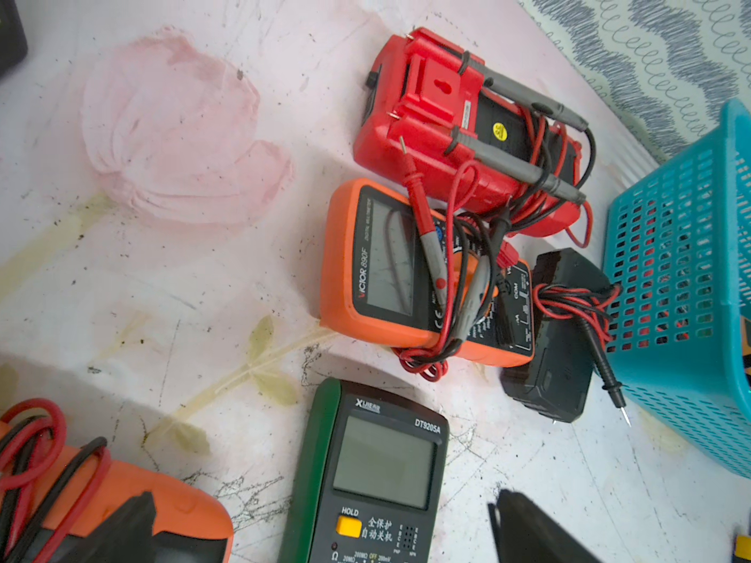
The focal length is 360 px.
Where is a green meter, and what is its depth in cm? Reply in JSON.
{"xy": [374, 448], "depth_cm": 19.7}
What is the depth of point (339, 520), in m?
0.181
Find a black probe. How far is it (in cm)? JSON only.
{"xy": [613, 386], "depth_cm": 26.0}
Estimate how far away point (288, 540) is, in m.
0.187
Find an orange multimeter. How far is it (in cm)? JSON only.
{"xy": [378, 303], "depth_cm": 18.9}
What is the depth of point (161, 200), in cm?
19.2
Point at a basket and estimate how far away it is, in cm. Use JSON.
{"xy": [720, 248], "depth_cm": 25.7}
